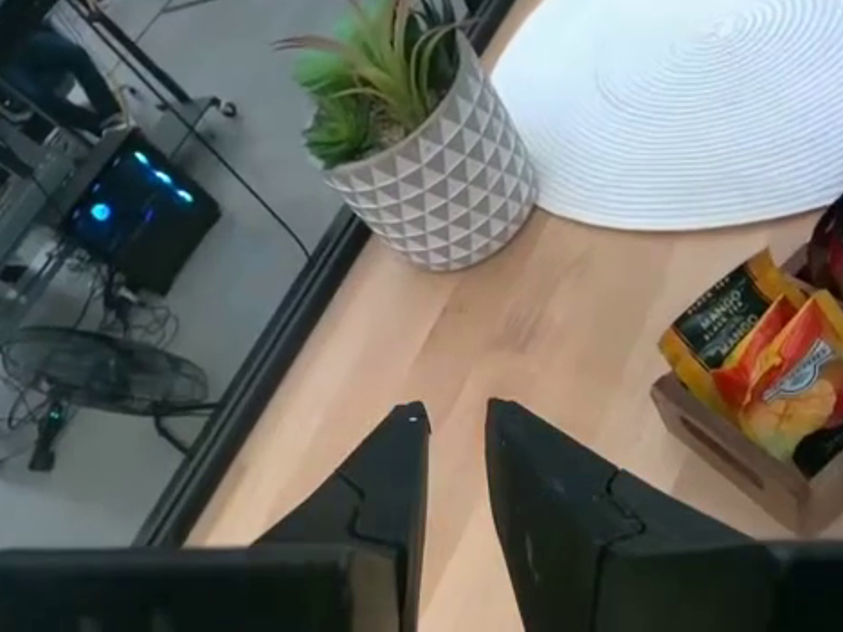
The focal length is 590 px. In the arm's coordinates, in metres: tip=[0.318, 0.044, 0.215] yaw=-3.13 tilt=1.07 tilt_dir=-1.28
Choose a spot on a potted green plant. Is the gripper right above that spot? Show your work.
Potted green plant: pixel (413, 139)
Where the gripper would land: (642, 617)
Offset right in the image ~ -0.051 m
Offset up in the image ~ 0.242 m
Image right, in the arm's axes = (cos(yaw), sin(yaw)) = (cos(-3.13), sin(-3.13)) = (-1.000, -0.012)
Image up, in the arm's axes = (-sin(yaw), cos(yaw)) = (0.012, -1.000)
Move = offset right * image right + offset up * image up = -0.051 * (-1.000, -0.012) + 0.242 * (0.012, -1.000) = (0.054, -0.241) m
Target = tip + move = (0.318, 0.044) + (0.054, -0.241) = (0.372, -0.197) m
Distance to move = sqrt(0.054**2 + (-0.241)**2) = 0.247 m
Lined up (within 0.02 m)? 0.247 >= 0.02, so no
